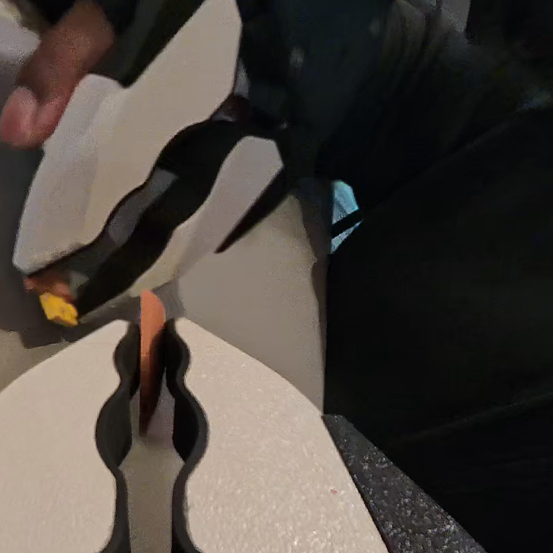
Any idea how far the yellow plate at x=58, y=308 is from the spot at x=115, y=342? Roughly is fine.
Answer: 56 mm or so.
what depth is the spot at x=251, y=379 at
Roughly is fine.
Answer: Somewhere near 103 mm.
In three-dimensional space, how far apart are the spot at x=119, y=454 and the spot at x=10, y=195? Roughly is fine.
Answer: About 126 mm, straight-line.
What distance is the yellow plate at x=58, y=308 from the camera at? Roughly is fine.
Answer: Around 154 mm.
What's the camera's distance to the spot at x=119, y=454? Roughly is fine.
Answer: It's about 97 mm away.
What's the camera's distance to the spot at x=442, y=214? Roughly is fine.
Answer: It's roughly 365 mm from the lens.
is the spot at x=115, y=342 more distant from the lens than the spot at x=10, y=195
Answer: no
